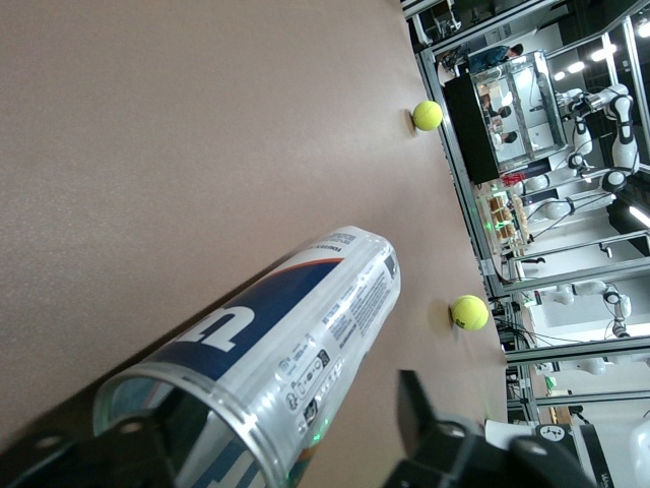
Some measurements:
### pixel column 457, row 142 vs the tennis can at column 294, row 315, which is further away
Pixel column 457, row 142 is farther.

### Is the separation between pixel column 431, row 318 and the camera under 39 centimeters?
no

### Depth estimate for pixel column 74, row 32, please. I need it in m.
Approximately 0.18 meters.

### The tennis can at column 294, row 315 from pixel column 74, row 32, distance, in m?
~0.16 meters

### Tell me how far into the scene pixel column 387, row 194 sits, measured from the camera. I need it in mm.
Roughly 569 millimeters from the viewpoint.

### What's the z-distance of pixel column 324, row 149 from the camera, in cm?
40 centimeters, roughly.

